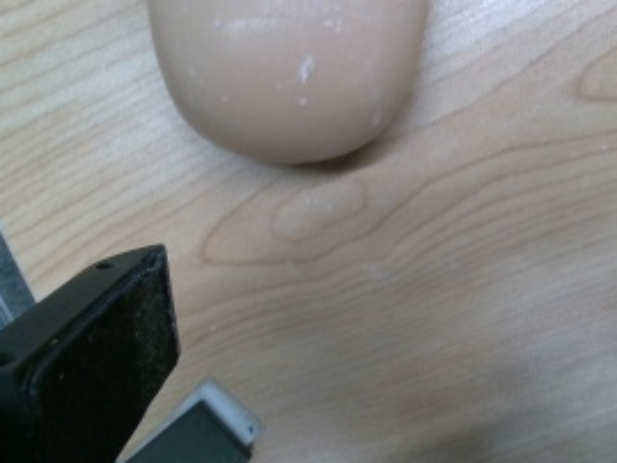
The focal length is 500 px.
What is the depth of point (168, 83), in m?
0.10
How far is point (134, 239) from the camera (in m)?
0.13
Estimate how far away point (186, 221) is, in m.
0.13
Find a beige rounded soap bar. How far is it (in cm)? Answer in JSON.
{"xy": [292, 58], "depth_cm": 9.2}
